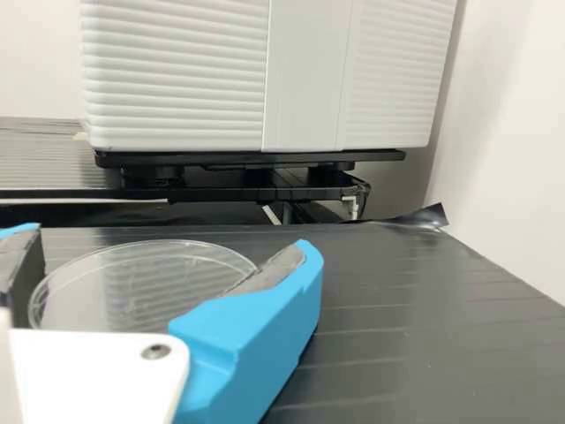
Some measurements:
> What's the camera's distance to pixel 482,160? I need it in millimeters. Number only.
401
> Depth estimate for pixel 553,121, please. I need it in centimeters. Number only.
33.6
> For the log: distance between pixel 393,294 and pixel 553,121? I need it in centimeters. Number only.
25.5
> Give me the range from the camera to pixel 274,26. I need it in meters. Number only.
0.303
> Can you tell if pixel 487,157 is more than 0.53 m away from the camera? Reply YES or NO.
NO.
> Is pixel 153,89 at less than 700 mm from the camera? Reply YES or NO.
YES.
